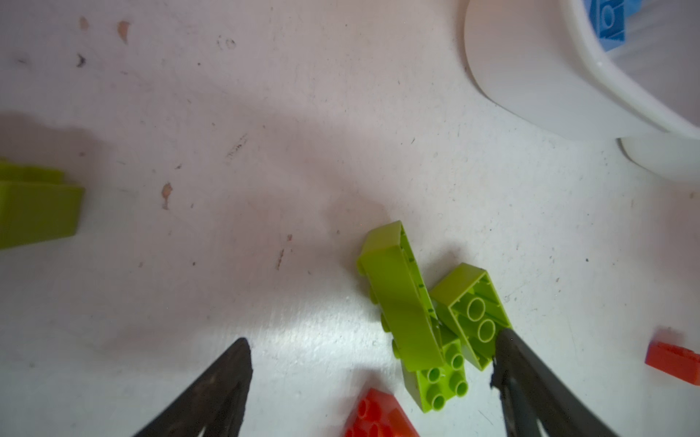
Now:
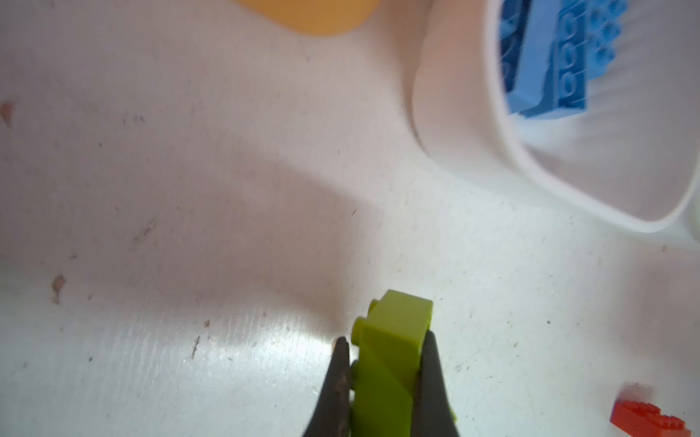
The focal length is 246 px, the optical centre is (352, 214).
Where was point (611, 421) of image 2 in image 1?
[647, 362]
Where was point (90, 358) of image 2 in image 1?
[193, 263]
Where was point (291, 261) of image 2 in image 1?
[360, 183]
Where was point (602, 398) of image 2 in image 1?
[637, 339]
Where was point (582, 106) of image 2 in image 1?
[621, 38]
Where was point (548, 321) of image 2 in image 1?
[586, 259]
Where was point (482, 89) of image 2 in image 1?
out of view
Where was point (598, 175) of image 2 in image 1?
hidden
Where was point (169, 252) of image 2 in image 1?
[257, 168]
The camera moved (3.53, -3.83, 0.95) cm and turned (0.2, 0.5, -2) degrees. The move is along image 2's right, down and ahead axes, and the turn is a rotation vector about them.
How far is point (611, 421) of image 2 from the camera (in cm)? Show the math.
In image 1: (647, 362)
Lens distortion: small, but non-square pixels can throw off triangulation
Depth by eye ≈ 23.8 cm
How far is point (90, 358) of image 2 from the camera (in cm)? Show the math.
In image 1: (193, 263)
Lens distortion: small, but non-square pixels can throw off triangulation
Depth by eye ≈ 10.3 cm
